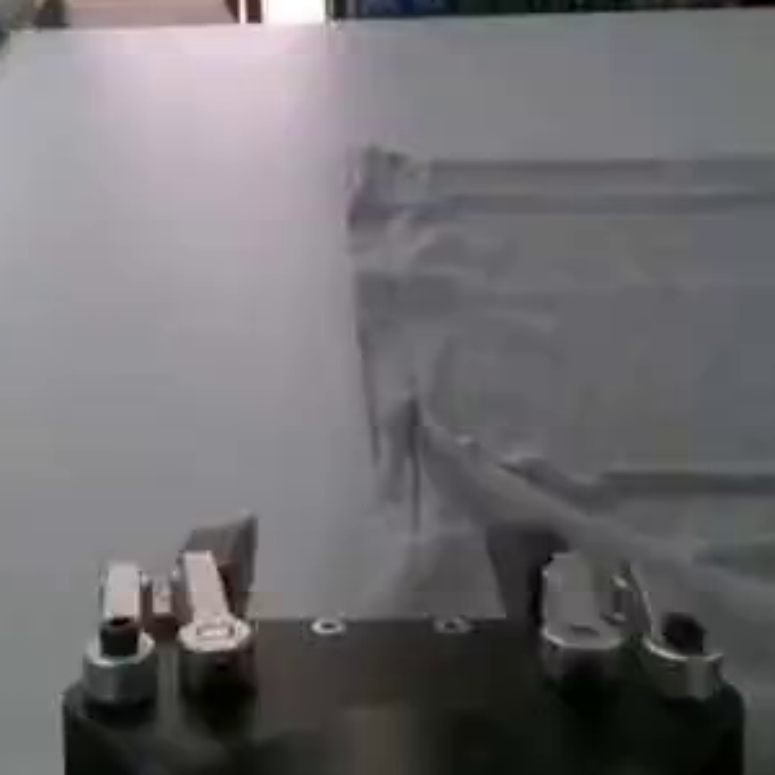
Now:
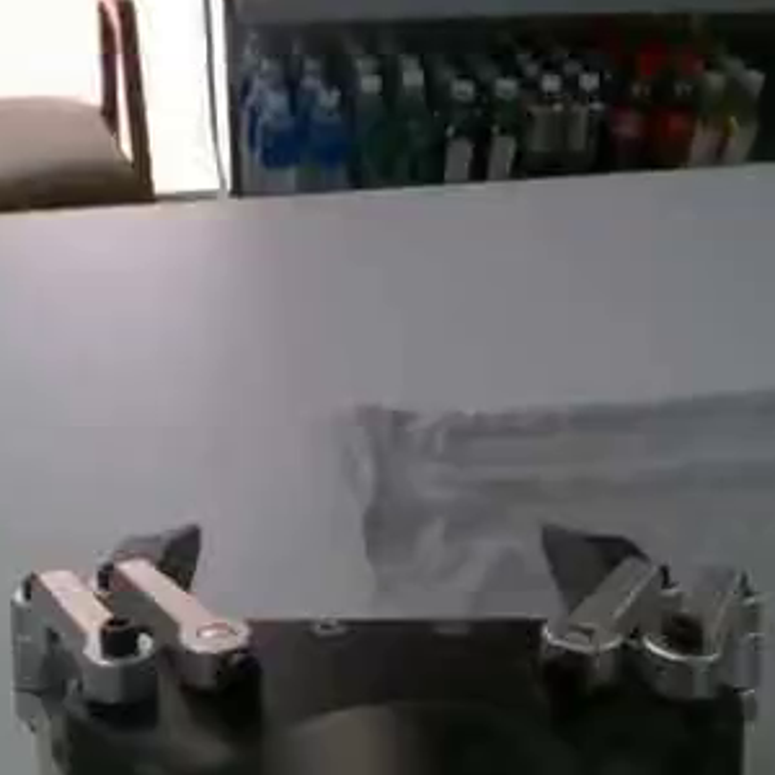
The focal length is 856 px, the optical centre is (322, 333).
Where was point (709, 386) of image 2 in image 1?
[659, 152]
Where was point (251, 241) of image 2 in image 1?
[311, 48]
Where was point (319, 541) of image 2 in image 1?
[319, 223]
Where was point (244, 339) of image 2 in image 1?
[291, 109]
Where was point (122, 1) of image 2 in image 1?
out of view
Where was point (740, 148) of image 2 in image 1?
out of view
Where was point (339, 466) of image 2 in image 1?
[345, 184]
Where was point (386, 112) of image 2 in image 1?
out of view
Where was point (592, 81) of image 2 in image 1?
out of view
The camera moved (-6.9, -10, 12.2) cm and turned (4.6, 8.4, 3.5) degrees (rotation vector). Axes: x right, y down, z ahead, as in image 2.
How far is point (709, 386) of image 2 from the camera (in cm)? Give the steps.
Same point in image 1: (659, 152)
Lens distortion: small
Without the rotation = (659, 152) rotated by (-4.6, -8.4, -3.5) degrees = (509, 214)
Shift in x = 509 - 709 = -200 px
Pixels from centre = 509 - 322 = 187 px
Depth = (focal length * move right - pixels from centre * move ahead) / shift = (856 * (-6.9) - 187 * 12.2) / (-200) = (-5906.4 - 2281.4) / (-200) = -8187.8 / (-200) = 40.9 cm
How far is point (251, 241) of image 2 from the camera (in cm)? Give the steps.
Same point in image 1: (311, 48)
Lens distortion: small
Without the rotation = (311, 48) rotated by (-4.6, -8.4, -3.5) degrees = (171, 124)
Shift in y = 124 - 241 = -117 px
Pixels from centre = 124 - 333 = -209 px
Depth = (focal length * move down - pixels from centre * move ahead) / shift = (856 * (-10) - (-209) * 12.2) / (-117) = (-8560 - (-2549.8)) / (-117) = -6010.2 / (-117) = 51.4 cm
